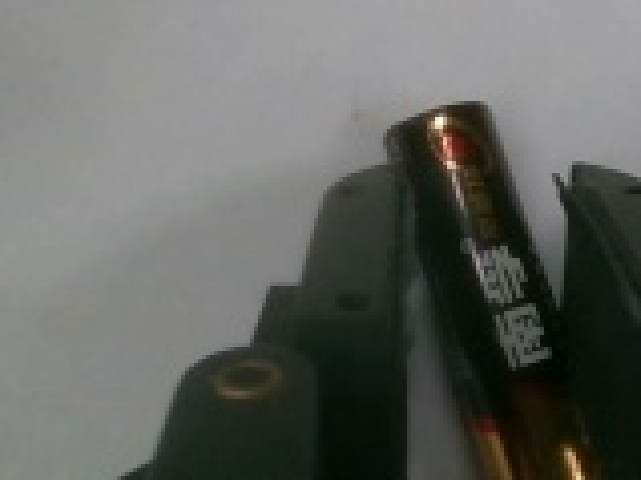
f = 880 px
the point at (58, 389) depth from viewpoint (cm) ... 10.9
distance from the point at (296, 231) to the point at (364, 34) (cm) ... 2.9
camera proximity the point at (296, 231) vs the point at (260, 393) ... point at (260, 393)
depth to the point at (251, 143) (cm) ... 11.6
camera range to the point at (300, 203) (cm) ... 11.5
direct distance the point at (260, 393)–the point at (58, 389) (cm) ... 4.9
